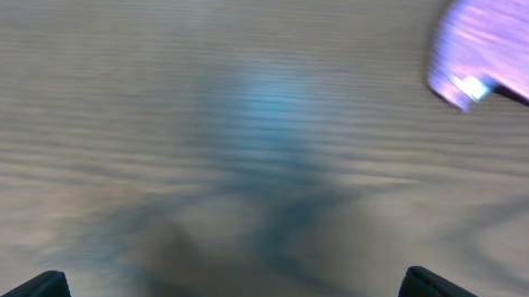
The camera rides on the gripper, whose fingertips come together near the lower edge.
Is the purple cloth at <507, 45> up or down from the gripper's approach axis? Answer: Up.
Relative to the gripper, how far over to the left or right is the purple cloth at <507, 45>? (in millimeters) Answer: 209 mm to the right.
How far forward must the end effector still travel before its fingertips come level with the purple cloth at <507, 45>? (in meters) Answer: 0.207 m.
